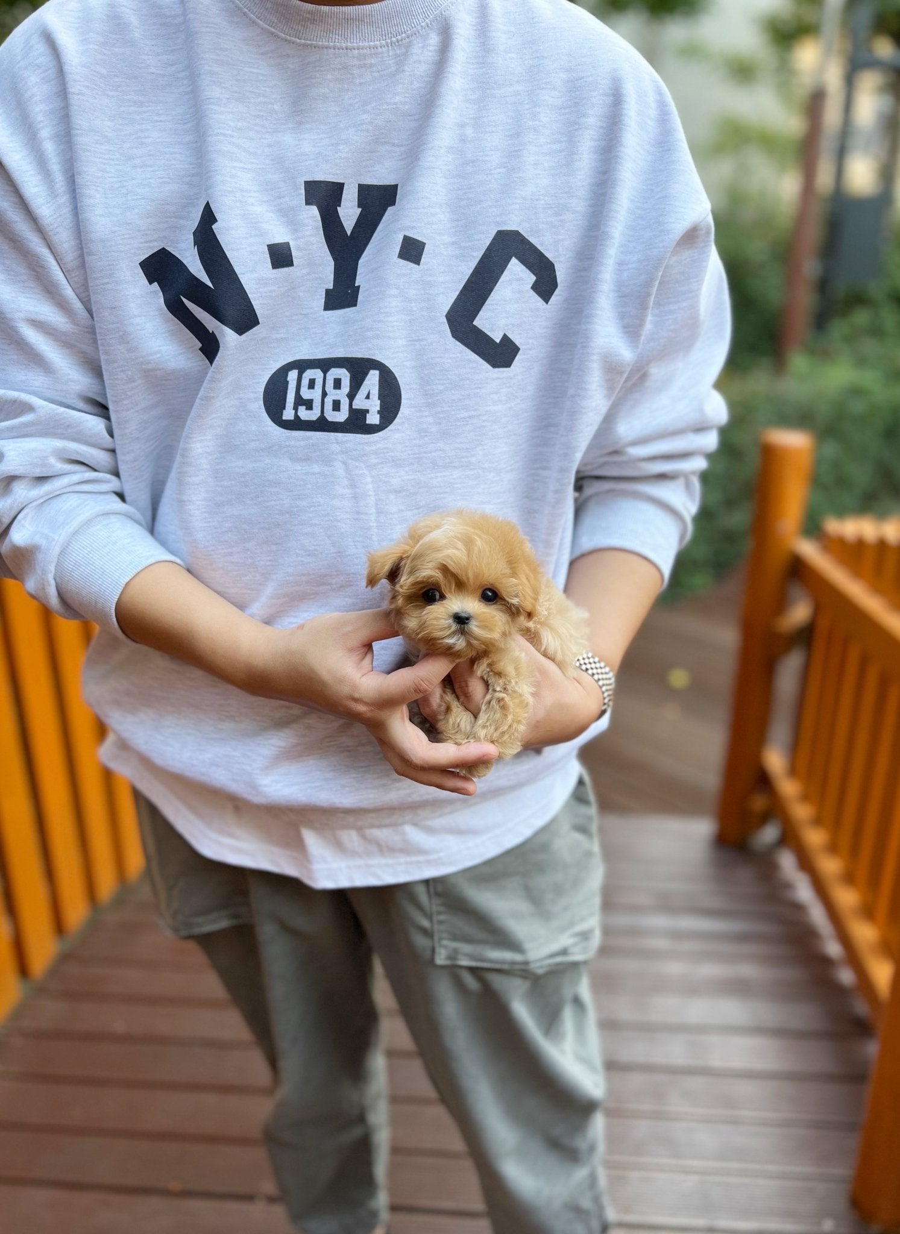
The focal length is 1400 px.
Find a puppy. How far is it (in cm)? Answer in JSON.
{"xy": [479, 616], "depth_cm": 99.9}
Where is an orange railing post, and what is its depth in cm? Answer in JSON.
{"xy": [759, 617], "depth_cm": 274.0}
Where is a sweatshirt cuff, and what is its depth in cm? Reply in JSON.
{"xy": [104, 566], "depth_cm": 109.4}
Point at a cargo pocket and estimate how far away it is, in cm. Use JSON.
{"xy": [527, 900], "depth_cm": 125.6}
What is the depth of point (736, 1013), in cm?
221.9
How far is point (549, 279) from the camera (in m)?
1.090
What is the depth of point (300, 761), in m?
1.152
